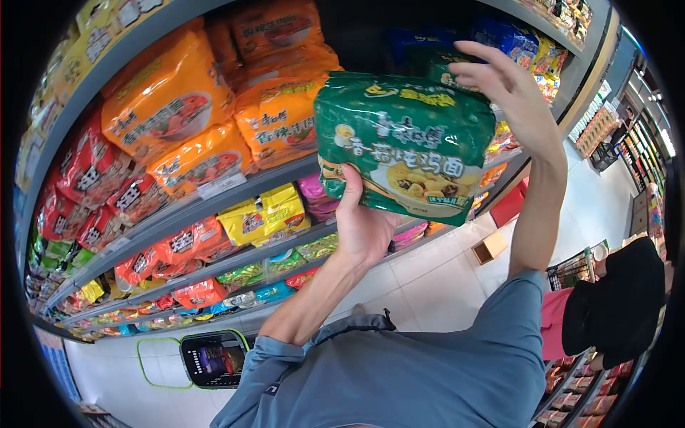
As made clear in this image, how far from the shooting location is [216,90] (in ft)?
0.74

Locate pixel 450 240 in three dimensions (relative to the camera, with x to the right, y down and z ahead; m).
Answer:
(0.822, 0.242, 1.600)

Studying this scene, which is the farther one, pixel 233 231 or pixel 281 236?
pixel 281 236

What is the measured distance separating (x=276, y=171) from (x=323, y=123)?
0.708 ft

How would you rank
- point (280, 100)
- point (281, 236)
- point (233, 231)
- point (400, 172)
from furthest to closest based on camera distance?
point (281, 236)
point (233, 231)
point (280, 100)
point (400, 172)

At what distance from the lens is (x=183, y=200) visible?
349 millimetres

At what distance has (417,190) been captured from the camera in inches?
9.06

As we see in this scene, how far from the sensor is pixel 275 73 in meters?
0.34

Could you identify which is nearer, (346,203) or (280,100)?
(346,203)

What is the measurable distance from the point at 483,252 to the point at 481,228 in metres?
0.22

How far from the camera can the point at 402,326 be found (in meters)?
1.37

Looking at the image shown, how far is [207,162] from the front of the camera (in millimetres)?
308

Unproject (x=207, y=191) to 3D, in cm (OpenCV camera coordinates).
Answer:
(-27.5, -3.8, 36.3)

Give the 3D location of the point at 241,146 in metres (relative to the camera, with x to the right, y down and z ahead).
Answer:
(-0.181, -0.108, 0.331)

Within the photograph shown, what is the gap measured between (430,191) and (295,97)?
0.821ft

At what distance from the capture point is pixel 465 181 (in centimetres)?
20.4

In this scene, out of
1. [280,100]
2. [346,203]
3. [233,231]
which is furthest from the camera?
[233,231]

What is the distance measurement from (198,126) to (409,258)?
5.031ft

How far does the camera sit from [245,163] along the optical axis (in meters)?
0.36

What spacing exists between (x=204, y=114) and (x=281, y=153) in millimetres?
163

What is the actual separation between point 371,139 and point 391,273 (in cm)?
143.1

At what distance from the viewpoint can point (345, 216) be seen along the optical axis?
0.849ft
